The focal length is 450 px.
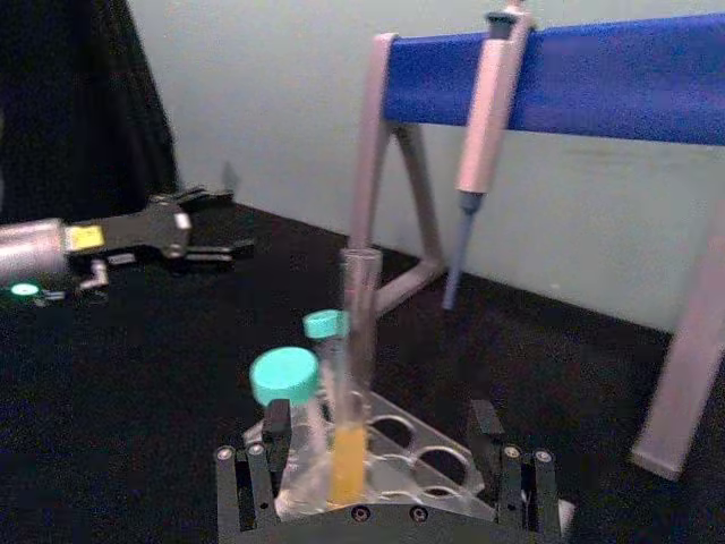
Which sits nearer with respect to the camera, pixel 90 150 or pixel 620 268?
pixel 620 268

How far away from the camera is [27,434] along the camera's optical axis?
1.212 ft

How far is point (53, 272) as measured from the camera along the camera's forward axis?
354mm

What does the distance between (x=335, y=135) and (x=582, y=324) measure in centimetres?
40.0

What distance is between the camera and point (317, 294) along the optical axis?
53.9 centimetres

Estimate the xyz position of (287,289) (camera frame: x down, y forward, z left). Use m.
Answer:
(0.021, 0.553, 0.089)

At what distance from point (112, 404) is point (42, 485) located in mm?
81

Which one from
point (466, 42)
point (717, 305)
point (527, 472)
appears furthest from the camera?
point (466, 42)

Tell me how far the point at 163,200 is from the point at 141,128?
0.602 metres

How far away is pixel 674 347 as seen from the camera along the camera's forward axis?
27.1 centimetres

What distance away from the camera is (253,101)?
72.0cm

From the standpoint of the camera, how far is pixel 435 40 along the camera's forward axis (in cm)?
35.6

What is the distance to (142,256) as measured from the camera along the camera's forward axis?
38.3 centimetres

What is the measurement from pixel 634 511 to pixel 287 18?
64.5cm

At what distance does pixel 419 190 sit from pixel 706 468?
13.24 inches

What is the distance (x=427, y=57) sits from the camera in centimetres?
36.2

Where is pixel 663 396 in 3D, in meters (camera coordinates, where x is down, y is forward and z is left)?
(0.079, 0.280, -0.193)

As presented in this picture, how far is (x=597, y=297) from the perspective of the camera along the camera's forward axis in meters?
0.463

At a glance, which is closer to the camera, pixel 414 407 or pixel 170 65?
pixel 414 407

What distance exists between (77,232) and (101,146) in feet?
2.162

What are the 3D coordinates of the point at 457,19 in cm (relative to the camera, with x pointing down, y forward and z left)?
(-25.5, 44.7, -9.8)

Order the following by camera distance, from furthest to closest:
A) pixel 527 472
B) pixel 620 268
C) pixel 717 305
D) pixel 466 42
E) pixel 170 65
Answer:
pixel 170 65 > pixel 620 268 > pixel 466 42 > pixel 717 305 > pixel 527 472

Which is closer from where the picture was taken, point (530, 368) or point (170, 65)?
point (530, 368)
